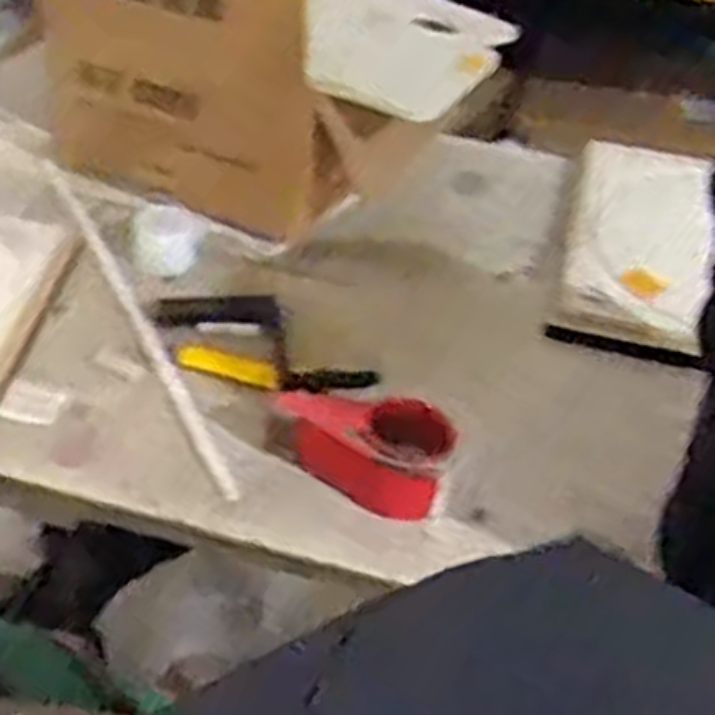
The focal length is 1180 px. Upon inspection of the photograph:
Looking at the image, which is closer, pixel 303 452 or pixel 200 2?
pixel 303 452

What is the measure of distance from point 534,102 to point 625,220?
1.100 meters

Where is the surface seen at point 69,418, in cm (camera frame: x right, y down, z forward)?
(-25.6, 5.4, 104.5)

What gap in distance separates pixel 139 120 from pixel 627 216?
535 millimetres

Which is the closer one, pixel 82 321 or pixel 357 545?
pixel 357 545

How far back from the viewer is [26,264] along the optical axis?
118.8 cm

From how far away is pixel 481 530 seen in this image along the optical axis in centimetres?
101.5

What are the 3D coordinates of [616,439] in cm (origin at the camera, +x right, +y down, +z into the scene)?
(23.3, 7.3, 109.4)

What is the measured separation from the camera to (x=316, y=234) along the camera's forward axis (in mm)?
1239

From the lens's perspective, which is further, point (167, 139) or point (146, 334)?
point (167, 139)

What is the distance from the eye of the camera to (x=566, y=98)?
2.331 m

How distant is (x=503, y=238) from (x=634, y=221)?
5.65 inches

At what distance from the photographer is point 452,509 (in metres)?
1.017

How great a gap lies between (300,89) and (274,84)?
0.101 feet

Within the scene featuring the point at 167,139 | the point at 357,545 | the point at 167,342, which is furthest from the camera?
the point at 167,139

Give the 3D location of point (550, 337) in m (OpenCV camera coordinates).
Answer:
(0.189, -0.020, 1.176)

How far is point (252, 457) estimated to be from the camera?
1021mm

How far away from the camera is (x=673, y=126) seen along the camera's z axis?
8.178ft

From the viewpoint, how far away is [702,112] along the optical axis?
2.425 m

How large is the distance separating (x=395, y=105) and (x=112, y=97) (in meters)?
0.317

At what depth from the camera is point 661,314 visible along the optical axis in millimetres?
1197

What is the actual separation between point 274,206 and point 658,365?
0.446 m

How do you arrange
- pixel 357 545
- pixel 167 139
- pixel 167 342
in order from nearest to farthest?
1. pixel 357 545
2. pixel 167 342
3. pixel 167 139
